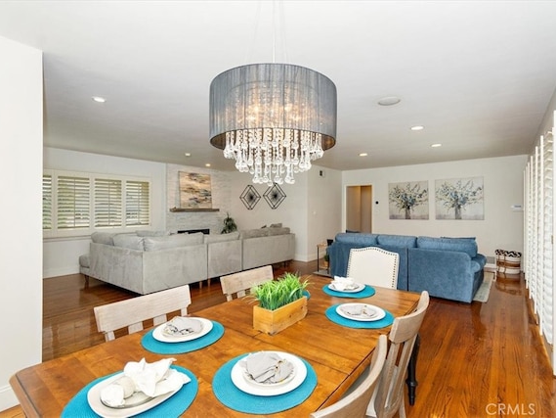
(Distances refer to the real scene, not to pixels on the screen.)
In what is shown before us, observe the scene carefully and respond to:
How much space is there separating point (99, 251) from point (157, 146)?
2003 millimetres

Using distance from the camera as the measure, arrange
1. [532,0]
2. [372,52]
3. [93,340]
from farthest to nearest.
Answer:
[93,340]
[372,52]
[532,0]

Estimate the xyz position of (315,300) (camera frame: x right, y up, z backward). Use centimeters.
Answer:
(25, -60, -192)

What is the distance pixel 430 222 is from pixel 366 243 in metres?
3.37

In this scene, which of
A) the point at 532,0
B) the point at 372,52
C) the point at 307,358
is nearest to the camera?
the point at 307,358

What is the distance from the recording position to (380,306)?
1775mm

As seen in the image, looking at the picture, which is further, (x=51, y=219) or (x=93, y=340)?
(x=51, y=219)

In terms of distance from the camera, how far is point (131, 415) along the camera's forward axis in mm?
831

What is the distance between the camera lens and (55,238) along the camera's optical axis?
5.47 meters

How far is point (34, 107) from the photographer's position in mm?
2117

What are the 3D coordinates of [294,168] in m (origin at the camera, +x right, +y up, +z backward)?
(0.13, 0.32, -2.28)

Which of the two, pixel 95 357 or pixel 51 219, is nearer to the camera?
pixel 95 357

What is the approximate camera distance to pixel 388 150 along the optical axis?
5.35 m

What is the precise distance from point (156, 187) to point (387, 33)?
6.33 metres

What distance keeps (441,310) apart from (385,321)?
104 inches

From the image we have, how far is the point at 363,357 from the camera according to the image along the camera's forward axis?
45.9 inches

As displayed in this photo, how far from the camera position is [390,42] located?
193 cm

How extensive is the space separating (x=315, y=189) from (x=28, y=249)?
19.0ft

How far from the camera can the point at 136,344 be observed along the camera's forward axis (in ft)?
4.25

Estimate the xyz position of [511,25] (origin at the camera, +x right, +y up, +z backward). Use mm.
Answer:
(1419, 1110, -1720)

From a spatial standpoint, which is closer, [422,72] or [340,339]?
[340,339]

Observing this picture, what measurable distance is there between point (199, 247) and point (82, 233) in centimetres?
282

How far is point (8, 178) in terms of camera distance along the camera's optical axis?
199 centimetres
